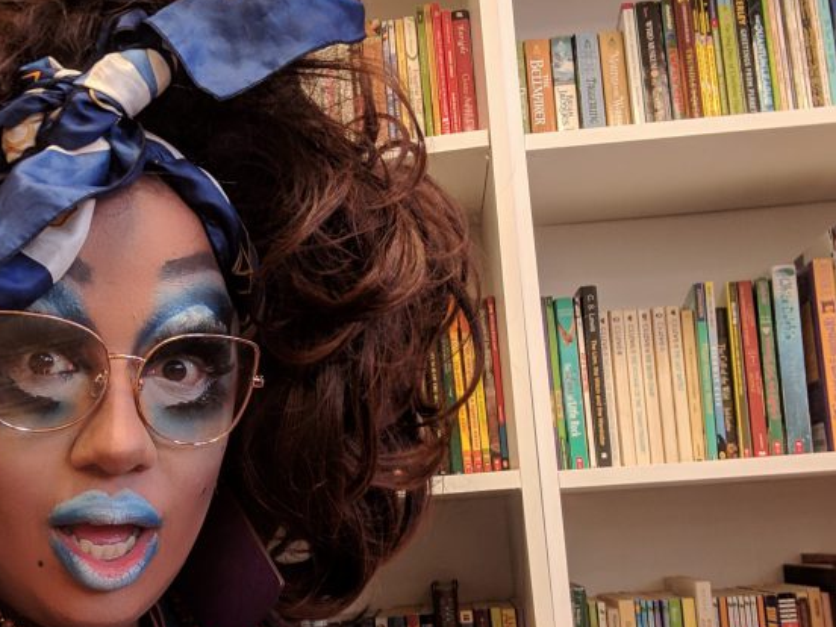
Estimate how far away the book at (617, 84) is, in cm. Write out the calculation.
Edge pixels: (611, 30), (619, 126)
Physical span ≈ 12.9 cm
Span in the image = √((619 − 611)² + (126 − 30)²) = 96 px
Focal length ≈ 1180 px
Depth = focal length × physical span / span in the image = 1180 × 12.9 / 96 = 158.6 cm
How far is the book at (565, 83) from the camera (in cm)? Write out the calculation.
Edge pixels: (561, 36), (568, 130)
Physical span ≈ 12.7 cm
Span in the image = √((568 − 561)² + (130 − 36)²) = 94 px
Depth = focal length × physical span / span in the image = 1180 × 12.7 / 94 = 159.4 cm
